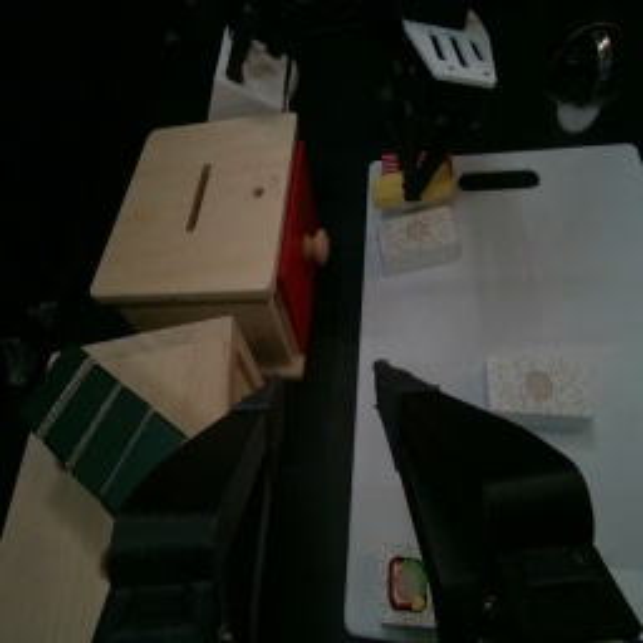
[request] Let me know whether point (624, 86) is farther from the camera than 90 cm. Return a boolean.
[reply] false
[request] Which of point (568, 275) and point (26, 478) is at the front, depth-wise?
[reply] point (26, 478)
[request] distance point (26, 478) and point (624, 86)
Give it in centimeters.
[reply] 57.9 cm
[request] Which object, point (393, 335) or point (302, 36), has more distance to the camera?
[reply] point (302, 36)
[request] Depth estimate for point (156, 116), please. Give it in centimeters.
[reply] 54.0 cm
